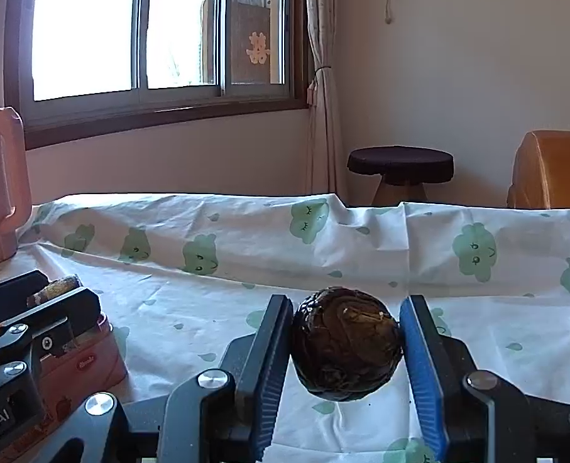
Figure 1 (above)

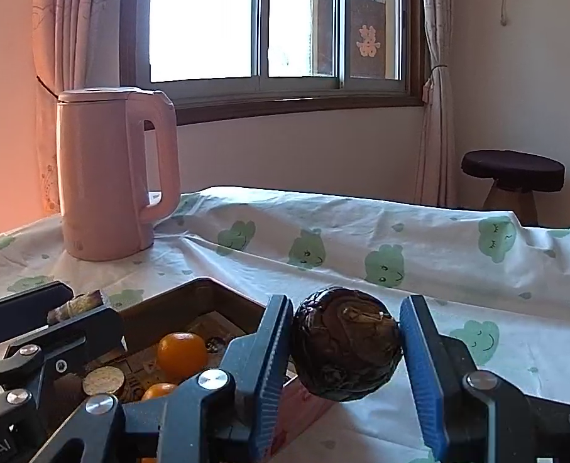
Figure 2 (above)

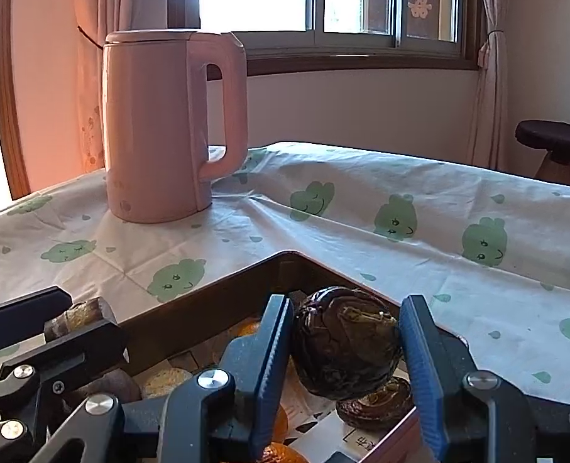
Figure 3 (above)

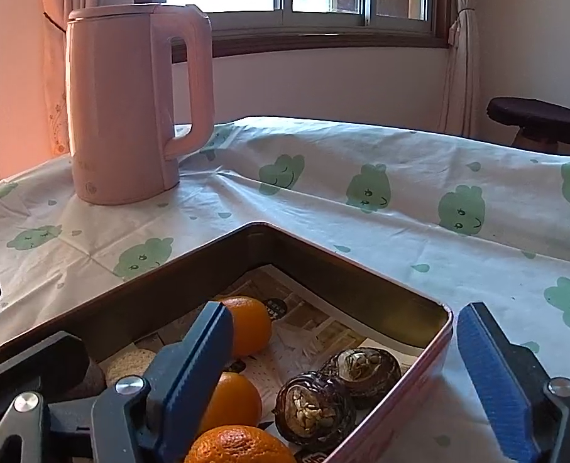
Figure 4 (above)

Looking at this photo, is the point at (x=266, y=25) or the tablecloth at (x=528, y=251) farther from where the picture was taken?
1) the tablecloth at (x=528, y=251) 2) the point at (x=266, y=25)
2)
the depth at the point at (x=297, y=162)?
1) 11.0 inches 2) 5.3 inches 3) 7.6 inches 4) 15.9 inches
4)
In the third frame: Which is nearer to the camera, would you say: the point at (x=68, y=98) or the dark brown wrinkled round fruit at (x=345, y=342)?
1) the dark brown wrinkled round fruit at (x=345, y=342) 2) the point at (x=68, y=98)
1)
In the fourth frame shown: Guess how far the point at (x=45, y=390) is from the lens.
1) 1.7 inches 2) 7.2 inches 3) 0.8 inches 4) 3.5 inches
4)
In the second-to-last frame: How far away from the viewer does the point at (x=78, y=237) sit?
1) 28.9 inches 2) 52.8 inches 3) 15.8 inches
3)
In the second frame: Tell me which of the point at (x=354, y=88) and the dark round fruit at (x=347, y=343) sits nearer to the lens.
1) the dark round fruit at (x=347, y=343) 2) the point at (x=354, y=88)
1)
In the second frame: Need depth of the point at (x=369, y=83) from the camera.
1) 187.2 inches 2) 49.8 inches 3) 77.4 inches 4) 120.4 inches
3)
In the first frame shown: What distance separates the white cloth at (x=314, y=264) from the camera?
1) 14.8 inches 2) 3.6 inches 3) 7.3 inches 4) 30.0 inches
1)
